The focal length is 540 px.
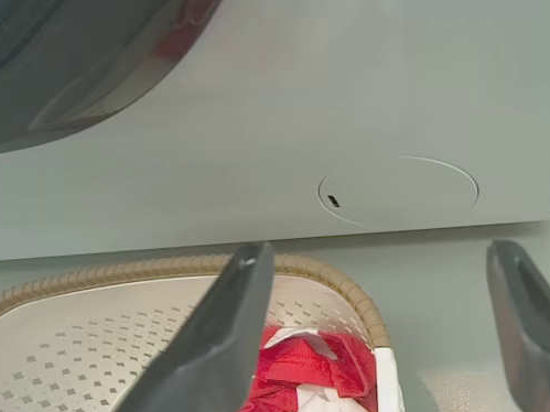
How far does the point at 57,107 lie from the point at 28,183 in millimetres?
150

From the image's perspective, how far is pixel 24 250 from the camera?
22.21 inches

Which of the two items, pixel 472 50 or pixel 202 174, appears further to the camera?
pixel 202 174

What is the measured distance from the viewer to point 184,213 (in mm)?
456

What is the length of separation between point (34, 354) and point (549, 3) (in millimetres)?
399

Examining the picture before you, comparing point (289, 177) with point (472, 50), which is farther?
point (289, 177)

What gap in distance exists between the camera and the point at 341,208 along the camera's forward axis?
421 mm

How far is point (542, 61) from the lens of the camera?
266 mm

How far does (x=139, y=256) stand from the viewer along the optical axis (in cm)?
55.0

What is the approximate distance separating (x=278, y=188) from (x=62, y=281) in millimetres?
154

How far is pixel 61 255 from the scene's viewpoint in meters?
0.558

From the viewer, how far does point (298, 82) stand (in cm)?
30.7

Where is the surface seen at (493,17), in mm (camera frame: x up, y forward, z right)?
(91, 249, 103)

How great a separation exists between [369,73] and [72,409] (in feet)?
1.115

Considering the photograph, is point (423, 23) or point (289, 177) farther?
point (289, 177)

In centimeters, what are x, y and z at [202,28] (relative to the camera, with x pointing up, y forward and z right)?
(7.8, 25.7, -3.0)

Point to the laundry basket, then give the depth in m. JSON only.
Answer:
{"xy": [58, 357], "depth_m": 0.432}

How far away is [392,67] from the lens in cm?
28.7
